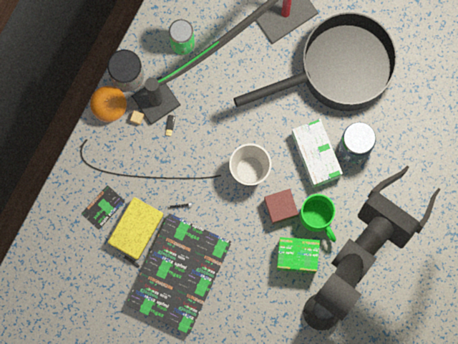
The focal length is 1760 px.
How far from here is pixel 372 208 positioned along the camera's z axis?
3.456m

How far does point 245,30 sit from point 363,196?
17.71 inches

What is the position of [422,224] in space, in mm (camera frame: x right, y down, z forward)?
(382, 104, 3480)

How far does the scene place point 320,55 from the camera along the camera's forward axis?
3880mm

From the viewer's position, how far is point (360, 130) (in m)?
3.713

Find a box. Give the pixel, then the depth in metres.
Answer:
(298,255), 3.751 metres

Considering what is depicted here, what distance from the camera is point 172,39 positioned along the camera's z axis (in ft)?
12.320

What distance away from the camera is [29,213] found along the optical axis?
3842 millimetres

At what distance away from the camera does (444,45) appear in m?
3.886

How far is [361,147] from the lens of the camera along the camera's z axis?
146.01 inches

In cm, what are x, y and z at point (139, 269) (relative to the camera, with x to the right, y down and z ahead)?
(-19.3, 21.1, 382.6)

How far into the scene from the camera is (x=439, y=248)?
382.9 centimetres

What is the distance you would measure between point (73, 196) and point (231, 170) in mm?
362

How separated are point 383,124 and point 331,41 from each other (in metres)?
0.215

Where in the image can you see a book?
[179, 273]

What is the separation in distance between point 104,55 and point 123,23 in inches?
3.92
